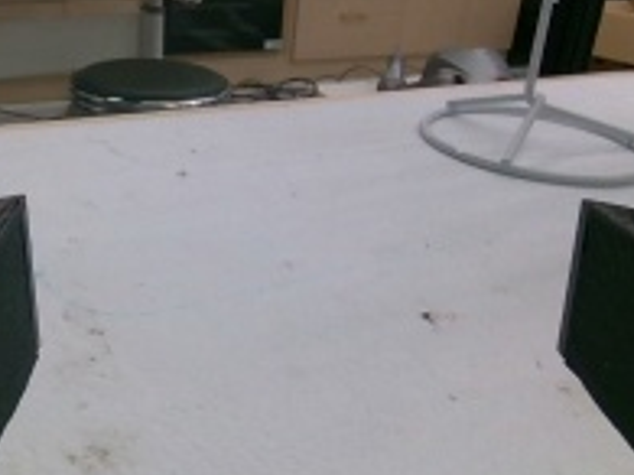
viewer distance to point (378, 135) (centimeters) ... 45.0
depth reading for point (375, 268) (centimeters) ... 29.2
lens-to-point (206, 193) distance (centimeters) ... 33.9
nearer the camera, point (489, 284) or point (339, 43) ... point (489, 284)
